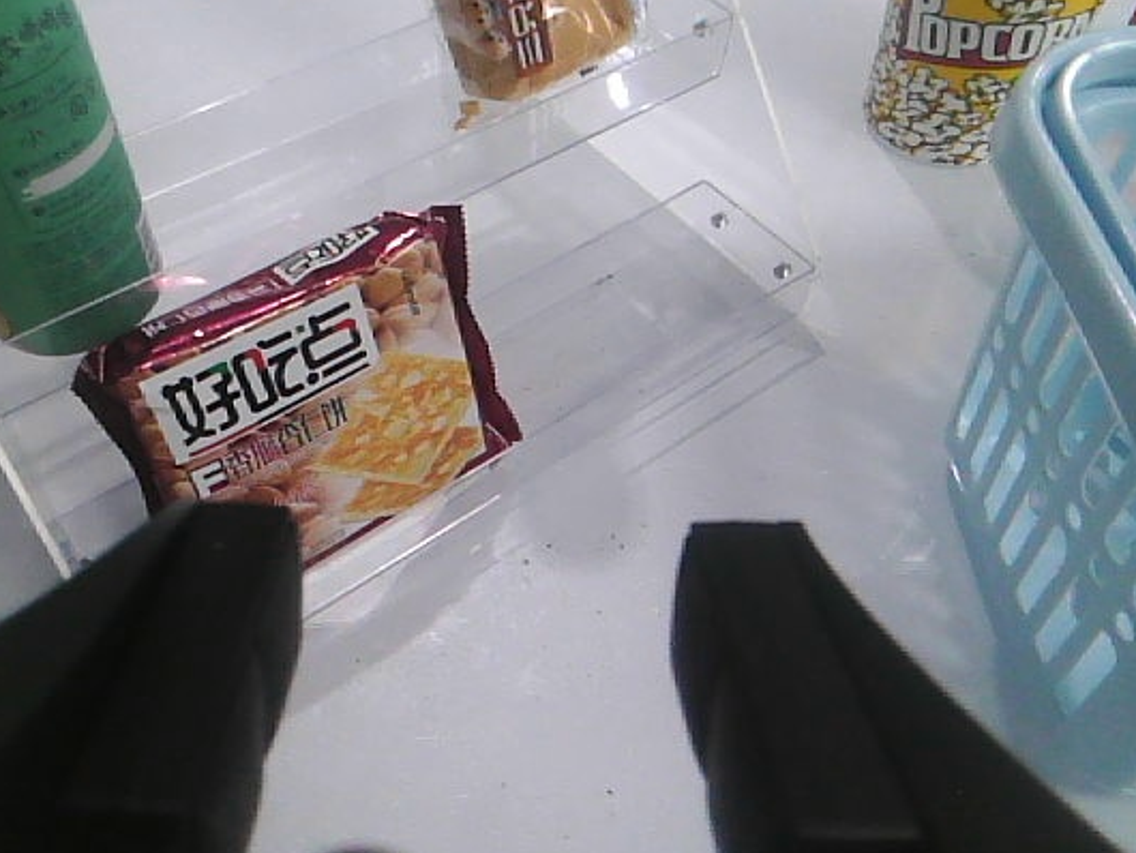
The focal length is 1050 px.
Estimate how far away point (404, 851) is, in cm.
36.4
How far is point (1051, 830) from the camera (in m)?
0.071
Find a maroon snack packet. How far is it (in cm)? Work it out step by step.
Location: (322, 388)
Edge pixels: (140, 484), (477, 326)
Span in the image = sqrt((477 - 140)^2 + (484 - 326)^2) = 372 px
True span ≈ 13.5 cm
Depth = focal length * true span / span in the image = 1050 * 13.5 / 372 = 38.1 cm
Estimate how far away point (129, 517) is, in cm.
44.6
